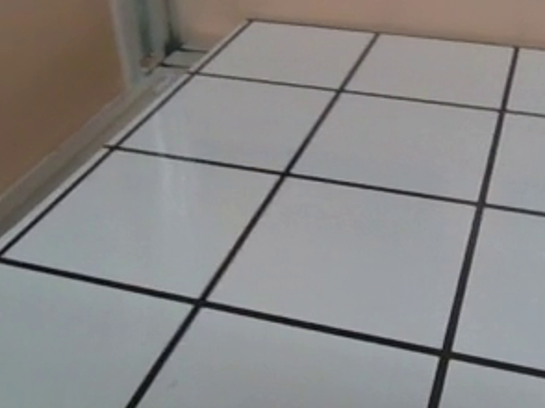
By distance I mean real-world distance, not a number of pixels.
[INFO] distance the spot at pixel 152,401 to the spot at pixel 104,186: 5.8 in.
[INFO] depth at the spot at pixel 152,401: 10.3 in.
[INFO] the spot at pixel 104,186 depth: 14.9 in.
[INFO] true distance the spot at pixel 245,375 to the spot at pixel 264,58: 11.1 in.
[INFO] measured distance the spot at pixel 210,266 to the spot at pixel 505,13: 11.8 in.
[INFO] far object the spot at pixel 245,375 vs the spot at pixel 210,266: The spot at pixel 210,266.
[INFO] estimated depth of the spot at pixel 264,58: 19.7 in.
